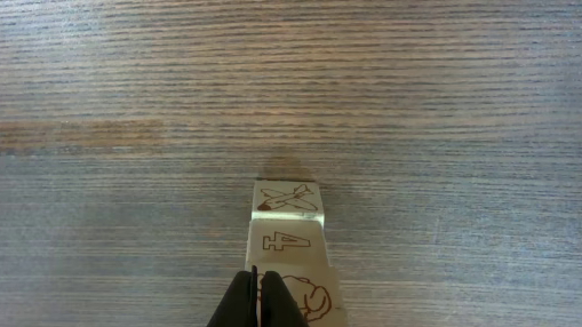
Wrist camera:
**Question:** In the actual world, the spot at column 439, row 5 is how far from the spot at column 1, row 0? Use millimeters.
**Answer:** 180 mm or so.

**Question:** In the actual world, the spot at column 190, row 63 is how far from the spot at column 15, row 134? Use millimeters.
**Answer:** 94 mm or so.

**Question:** In the actual world, the spot at column 200, row 25 is how far from the spot at column 177, row 32? Use millimeters.
**Answer:** 10 mm or so.

**Question:** Is it the case that the spot at column 1, row 0 is closer to the camera than the spot at column 336, row 241?
**Answer:** yep

**Question:** Give me the range from the camera to the spot at column 439, row 5. Use millimeters.
**Answer:** 151 mm from the camera.

